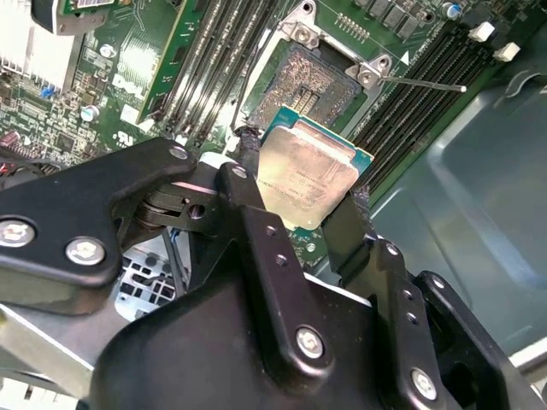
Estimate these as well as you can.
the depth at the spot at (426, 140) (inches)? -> 9.1 inches
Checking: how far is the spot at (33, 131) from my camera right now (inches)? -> 9.4 inches
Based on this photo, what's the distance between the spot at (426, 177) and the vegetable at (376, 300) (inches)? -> No vegetable visible
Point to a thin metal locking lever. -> (427, 84)
